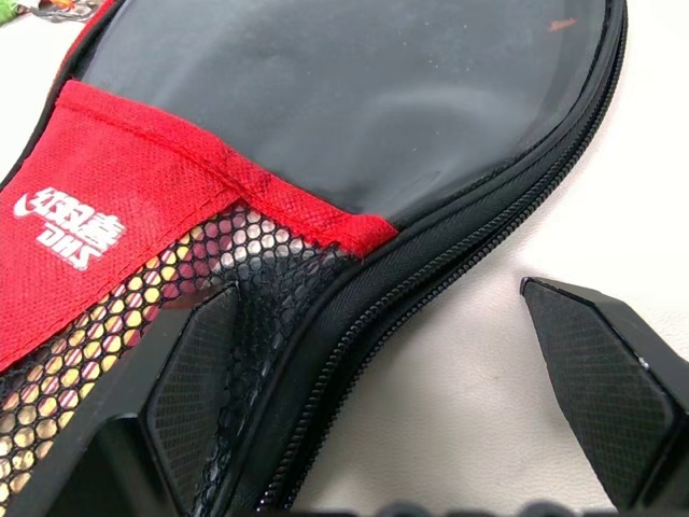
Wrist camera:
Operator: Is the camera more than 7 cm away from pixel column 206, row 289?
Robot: yes
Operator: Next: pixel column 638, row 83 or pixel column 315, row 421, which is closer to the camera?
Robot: pixel column 315, row 421
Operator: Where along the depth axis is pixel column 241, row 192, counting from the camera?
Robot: 10.5 cm
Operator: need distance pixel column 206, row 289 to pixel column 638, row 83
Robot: 13.2 cm
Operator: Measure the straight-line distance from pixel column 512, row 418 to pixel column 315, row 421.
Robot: 4.5 cm
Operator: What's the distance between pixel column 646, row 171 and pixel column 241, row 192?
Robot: 10.7 cm
